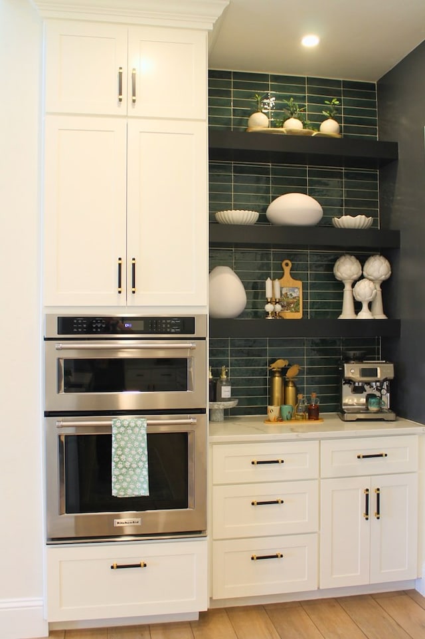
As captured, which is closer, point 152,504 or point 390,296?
point 152,504

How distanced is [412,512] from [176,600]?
1.23m

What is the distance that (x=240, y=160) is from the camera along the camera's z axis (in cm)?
309

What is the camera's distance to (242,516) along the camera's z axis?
2.64 metres

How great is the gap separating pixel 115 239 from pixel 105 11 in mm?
987

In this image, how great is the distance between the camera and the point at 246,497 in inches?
104

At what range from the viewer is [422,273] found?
9.40 feet

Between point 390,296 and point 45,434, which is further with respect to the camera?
point 390,296

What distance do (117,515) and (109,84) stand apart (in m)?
1.89

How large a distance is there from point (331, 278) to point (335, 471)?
1105mm

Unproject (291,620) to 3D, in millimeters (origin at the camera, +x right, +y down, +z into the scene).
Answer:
(361, 1375, 2570)

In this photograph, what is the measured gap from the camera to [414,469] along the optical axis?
2.80 m

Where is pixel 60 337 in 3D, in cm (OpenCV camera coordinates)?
(-66, 8, 243)

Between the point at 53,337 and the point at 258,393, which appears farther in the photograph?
the point at 258,393

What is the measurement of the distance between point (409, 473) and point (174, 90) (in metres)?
2.15

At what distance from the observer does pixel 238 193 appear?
124 inches

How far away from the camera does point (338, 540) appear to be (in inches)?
107

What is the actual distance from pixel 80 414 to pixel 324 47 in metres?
2.20

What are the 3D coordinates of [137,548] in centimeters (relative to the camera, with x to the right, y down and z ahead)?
(-33, 101, 247)

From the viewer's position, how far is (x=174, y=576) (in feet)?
8.20

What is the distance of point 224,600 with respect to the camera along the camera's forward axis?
267 centimetres
